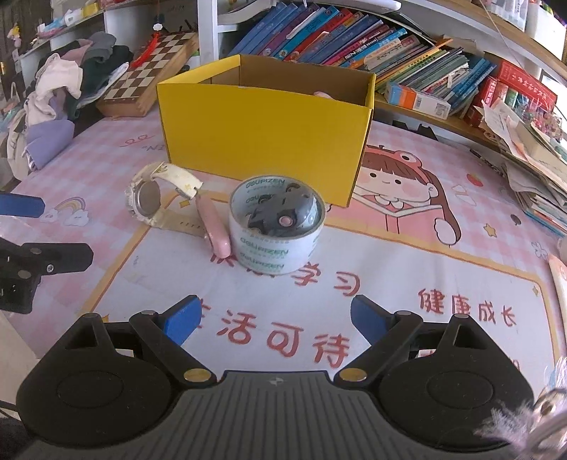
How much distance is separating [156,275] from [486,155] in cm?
66.5

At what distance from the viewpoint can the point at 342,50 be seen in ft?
1.523

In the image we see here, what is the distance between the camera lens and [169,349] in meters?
0.064

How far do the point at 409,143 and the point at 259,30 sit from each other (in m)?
0.426

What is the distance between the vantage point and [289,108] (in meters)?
0.222

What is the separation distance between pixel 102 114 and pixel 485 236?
30.19 inches

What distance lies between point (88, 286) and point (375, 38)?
2.119 feet

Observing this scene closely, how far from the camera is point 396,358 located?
0.214 ft

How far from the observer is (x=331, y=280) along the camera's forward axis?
22.2 cm

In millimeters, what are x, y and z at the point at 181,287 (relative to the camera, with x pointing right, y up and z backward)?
(-78, -44, -210)

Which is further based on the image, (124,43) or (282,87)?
(124,43)

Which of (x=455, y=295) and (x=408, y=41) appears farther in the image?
(x=408, y=41)

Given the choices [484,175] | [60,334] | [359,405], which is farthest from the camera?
[484,175]

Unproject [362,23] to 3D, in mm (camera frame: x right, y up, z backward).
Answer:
(189, 454, -408)

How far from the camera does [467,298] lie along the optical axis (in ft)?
0.679

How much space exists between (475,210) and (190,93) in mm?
404

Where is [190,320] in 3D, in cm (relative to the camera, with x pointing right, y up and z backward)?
(-3.9, -4.0, -11.6)

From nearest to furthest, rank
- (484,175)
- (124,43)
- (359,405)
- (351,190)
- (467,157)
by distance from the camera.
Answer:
(359,405) < (351,190) < (484,175) < (467,157) < (124,43)

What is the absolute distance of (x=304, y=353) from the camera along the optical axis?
178mm

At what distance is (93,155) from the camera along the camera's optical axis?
0.363 m

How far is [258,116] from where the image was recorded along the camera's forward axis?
0.785 feet

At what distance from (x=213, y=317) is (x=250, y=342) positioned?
0.035 metres

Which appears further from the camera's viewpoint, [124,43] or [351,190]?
[124,43]
